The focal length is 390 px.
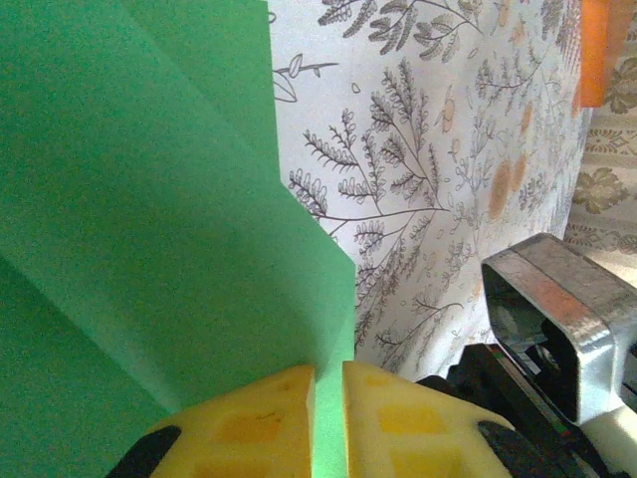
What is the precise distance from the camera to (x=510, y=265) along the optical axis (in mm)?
120

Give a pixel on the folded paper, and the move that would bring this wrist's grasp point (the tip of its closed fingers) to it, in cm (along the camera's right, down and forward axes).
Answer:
[149, 199], offset (-3.0, -4.1, -3.0)

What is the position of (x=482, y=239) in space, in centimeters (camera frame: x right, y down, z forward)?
(10.2, 0.0, 24.5)

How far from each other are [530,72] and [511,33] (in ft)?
0.176

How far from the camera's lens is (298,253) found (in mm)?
87

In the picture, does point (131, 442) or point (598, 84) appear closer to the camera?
point (131, 442)

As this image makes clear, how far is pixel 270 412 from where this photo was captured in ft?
0.226

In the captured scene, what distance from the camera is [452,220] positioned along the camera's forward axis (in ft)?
0.647

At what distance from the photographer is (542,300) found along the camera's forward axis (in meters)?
0.107

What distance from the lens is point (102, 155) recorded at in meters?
0.058

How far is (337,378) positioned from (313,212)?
4.7 cm

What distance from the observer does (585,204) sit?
564 millimetres

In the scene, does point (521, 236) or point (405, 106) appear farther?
point (521, 236)

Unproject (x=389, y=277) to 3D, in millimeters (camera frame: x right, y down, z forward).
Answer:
(28, 15, 158)

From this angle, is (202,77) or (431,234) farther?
(431,234)

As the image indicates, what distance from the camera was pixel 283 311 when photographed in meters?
0.087

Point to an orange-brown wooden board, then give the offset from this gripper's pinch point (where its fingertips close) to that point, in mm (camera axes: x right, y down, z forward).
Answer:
(594, 50), offset (237, -200, 242)

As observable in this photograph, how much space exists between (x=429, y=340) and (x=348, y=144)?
0.137 metres

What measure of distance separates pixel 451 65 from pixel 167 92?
0.131 m
